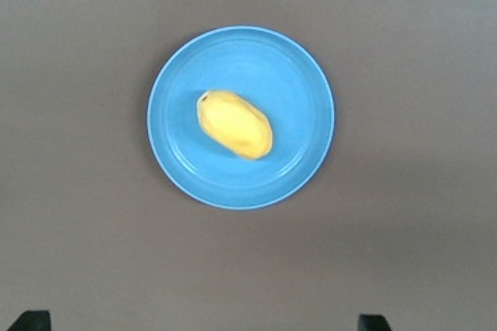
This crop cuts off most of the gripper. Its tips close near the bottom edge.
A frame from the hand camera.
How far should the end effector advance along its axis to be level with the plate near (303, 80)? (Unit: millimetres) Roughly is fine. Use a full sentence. Projected onto the approach axis, the distance from the fingertips to the plate comes to 406 mm.
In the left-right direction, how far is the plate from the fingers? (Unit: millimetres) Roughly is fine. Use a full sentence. The lateral shift required before the jaws line up with the plate is 79 mm to the right.
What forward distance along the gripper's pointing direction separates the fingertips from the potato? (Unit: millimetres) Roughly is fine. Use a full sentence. Counting only the direction the gripper points, the potato is ahead of the jaw tips by 358 mm.
